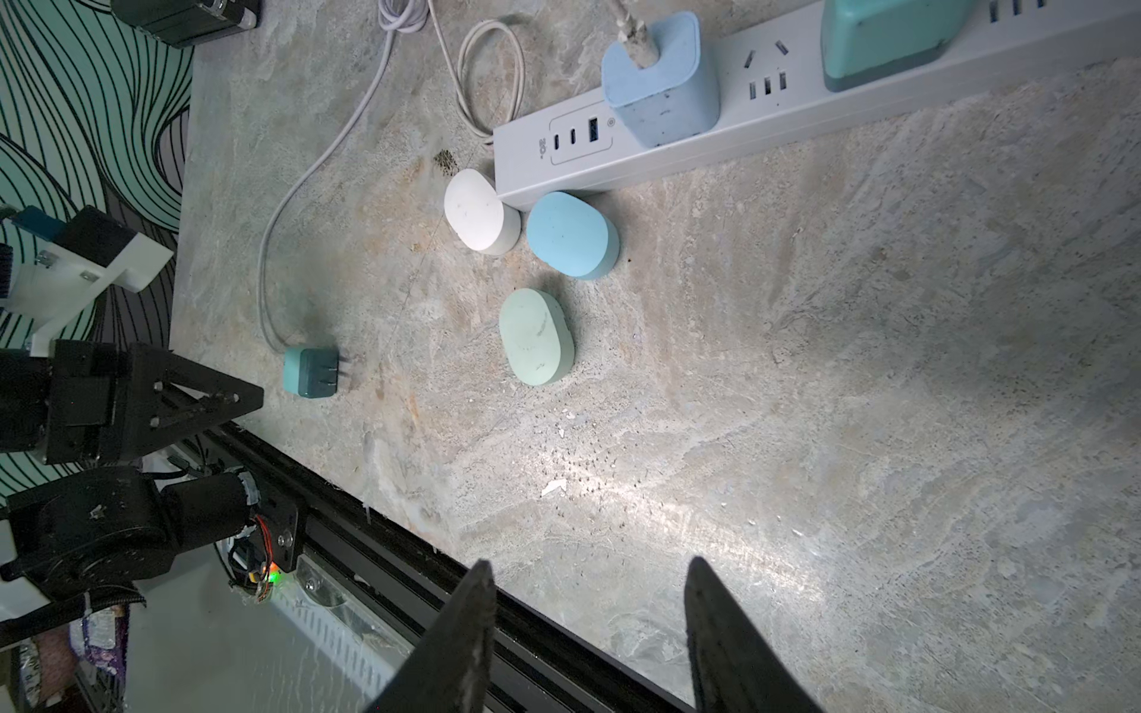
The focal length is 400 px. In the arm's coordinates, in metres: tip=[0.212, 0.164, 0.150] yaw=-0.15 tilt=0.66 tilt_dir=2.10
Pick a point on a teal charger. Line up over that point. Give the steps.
Teal charger: at (881, 38)
Where the gripper would land: (698, 454)
Offset right in the image ~ 0.076 m
Offset up in the image ~ 0.158 m
Image right, in the arm's axes = (cos(yaw), sin(yaw)) = (cos(-0.15), sin(-0.15)) = (0.989, -0.149)
Image up, in the arm's axes = (-sin(yaw), cos(yaw)) = (0.149, 0.989)
Move = offset right * image right + offset up * image up = 0.076 * (0.989, -0.149) + 0.158 * (0.149, 0.989) = (0.099, 0.145) m
Target = tip + move = (0.212, 0.164) + (0.099, 0.145) = (0.311, 0.309) m
Length of the move = sqrt(0.099**2 + 0.145**2) = 0.176 m
Lined up already (within 0.02 m)? 0.176 >= 0.02, so no
